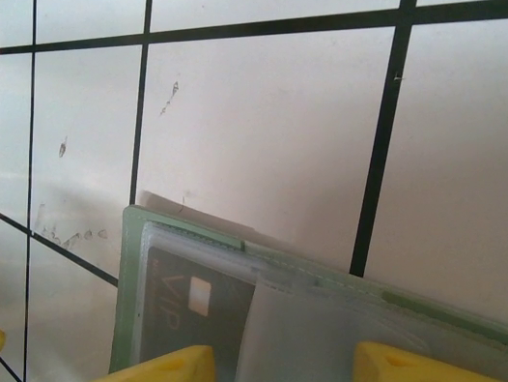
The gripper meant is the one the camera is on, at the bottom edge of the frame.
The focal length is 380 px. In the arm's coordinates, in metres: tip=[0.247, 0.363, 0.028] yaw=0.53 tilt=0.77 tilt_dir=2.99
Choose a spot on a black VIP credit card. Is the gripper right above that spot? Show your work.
Black VIP credit card: at (197, 306)
Spot straight below the gripper: (305, 353)
Gap right in the picture ≈ -0.039 m
Gap up in the picture ≈ 0.009 m
Picture right, in the arm's axes = (cos(yaw), sin(yaw)) = (cos(0.53), sin(0.53)) = (0.863, 0.506)
Picture up, in the arm's axes = (-sin(yaw), cos(yaw)) = (-0.506, 0.863)
Move = gap right * picture right + gap up * picture up = -0.039 * (0.863, 0.506) + 0.009 * (-0.506, 0.863) = (-0.038, -0.012) m
Target = tip + move = (0.247, 0.363) + (-0.038, -0.012) = (0.209, 0.351) m
Length of the move = sqrt((-0.038)^2 + (-0.012)^2) = 0.040 m
Lined up (within 0.02 m)? 0.040 >= 0.02, so no
